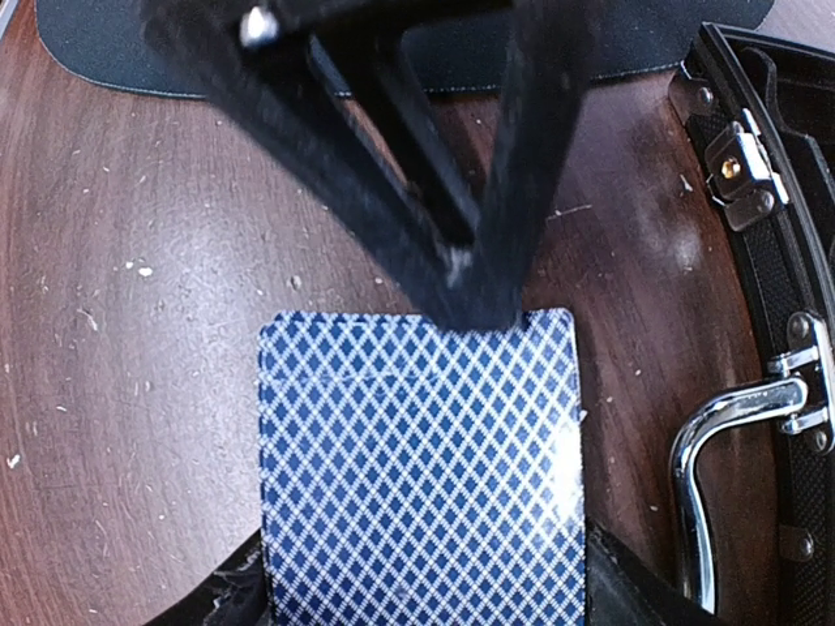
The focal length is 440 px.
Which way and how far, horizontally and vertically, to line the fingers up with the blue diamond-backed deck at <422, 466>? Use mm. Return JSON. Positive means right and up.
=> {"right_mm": -2, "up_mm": 29}
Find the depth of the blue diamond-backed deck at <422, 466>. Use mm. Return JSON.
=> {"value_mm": 78}
